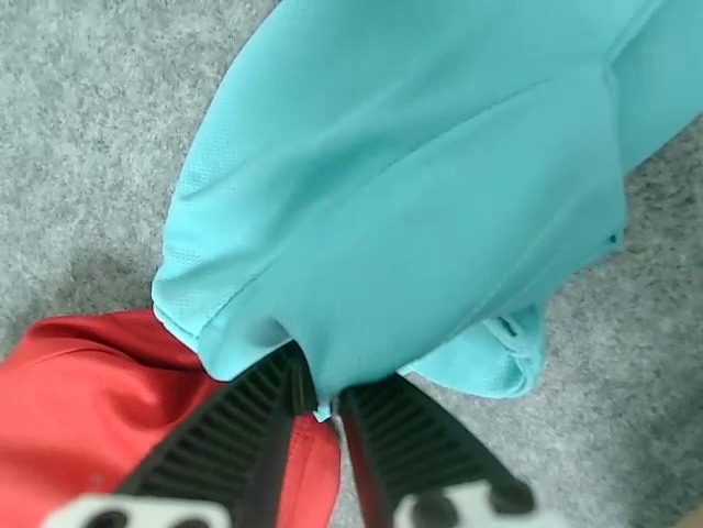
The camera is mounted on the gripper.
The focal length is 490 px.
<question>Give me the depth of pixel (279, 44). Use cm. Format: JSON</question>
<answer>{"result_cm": 15.2}</answer>
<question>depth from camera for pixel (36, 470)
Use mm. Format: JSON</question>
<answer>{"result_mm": 181}</answer>
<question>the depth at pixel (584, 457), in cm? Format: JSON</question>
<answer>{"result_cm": 19.1}</answer>
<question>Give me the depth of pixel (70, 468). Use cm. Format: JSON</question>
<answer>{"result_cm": 18.2}</answer>
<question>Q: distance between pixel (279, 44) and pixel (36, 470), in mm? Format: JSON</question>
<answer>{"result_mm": 172}</answer>
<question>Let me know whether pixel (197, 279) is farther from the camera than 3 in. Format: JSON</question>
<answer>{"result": true}</answer>
